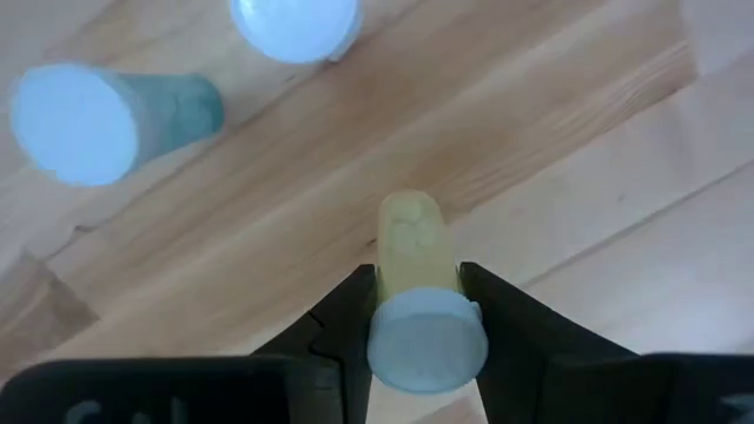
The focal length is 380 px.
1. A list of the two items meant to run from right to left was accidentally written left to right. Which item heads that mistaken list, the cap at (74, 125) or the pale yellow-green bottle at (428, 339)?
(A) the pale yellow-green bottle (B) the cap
(B)
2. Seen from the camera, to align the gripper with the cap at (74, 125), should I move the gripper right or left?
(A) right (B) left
(B)
